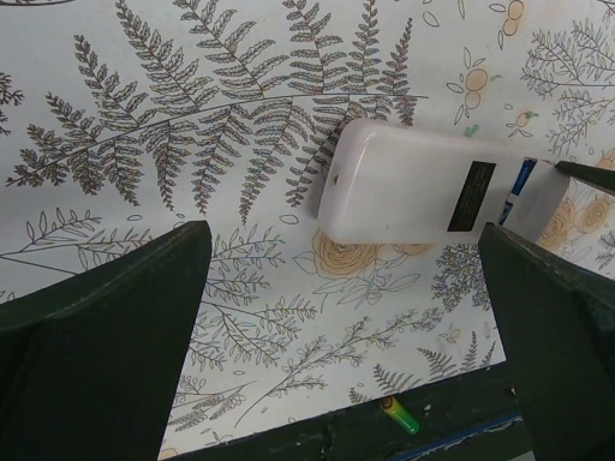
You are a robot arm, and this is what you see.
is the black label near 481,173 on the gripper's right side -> Yes
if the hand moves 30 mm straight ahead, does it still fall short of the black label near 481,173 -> Yes
